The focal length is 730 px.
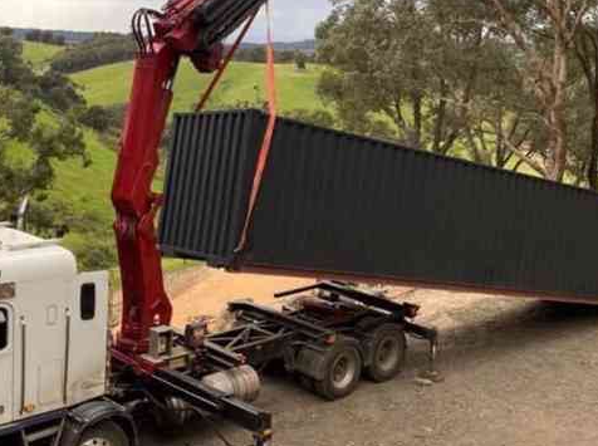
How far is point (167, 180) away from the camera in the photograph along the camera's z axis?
34.7ft

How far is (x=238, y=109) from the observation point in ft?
31.3

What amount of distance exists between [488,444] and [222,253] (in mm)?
4328

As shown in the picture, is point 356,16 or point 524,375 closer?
point 524,375

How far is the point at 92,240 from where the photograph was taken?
31.0 m

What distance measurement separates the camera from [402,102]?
31.5 m

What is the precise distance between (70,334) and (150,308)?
196cm

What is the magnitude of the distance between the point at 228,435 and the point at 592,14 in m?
23.1

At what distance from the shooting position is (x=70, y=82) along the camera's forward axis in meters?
71.8

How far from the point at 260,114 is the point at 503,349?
7.13 metres

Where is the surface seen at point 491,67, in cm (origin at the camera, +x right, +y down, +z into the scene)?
(712, -578, 2702)

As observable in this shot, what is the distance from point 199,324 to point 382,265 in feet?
9.34

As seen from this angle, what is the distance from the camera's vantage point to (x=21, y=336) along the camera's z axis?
7687 mm

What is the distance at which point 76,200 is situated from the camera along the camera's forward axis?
40013 millimetres

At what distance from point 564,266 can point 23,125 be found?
67.7 ft

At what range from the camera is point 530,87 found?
86.9 feet

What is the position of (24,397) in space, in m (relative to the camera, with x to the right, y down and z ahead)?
(-2.94, 1.86, 7.80)

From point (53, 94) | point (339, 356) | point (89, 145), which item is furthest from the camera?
point (53, 94)

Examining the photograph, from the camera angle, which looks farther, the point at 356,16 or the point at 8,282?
the point at 356,16

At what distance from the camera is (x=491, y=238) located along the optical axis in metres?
12.3

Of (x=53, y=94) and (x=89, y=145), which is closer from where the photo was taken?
(x=89, y=145)

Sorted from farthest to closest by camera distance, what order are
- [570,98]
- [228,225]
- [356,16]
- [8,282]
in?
[570,98] → [356,16] → [228,225] → [8,282]

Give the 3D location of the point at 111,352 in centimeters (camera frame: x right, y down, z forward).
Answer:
(-255, 175, 991)
